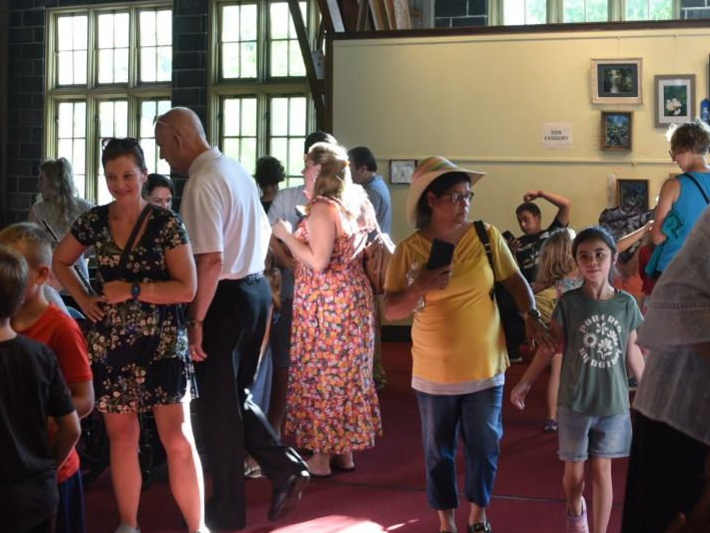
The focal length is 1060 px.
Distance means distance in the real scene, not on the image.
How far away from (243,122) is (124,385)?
8999 millimetres

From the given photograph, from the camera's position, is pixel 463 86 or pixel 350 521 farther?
pixel 463 86

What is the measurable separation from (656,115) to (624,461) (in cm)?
431

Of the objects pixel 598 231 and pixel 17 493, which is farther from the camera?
pixel 598 231

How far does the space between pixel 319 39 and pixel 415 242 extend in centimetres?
830

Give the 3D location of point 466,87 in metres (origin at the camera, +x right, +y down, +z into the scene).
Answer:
(1.00, -1.61, 9.56)

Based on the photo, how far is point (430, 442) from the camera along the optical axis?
4025mm

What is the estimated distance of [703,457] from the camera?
239cm

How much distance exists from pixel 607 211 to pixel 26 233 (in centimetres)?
631

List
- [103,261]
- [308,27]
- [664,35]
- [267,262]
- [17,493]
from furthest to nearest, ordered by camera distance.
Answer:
[308,27] > [664,35] > [267,262] > [103,261] > [17,493]

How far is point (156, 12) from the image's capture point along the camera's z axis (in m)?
12.9

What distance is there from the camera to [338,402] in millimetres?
5254

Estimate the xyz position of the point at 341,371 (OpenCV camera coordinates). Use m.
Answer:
(-0.06, 0.51, 5.21)

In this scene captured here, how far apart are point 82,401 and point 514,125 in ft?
22.5

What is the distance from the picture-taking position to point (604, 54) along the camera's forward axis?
9148 millimetres

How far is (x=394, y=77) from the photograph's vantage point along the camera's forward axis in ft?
32.0

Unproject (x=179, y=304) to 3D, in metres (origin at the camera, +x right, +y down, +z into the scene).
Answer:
(-0.64, 0.14, 3.91)

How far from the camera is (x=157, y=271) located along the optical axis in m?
3.80

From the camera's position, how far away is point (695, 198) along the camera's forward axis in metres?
5.73

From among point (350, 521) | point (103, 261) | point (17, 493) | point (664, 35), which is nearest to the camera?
point (17, 493)

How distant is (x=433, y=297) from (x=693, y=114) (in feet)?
19.1

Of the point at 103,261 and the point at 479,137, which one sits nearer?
the point at 103,261

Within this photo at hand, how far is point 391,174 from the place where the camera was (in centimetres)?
977
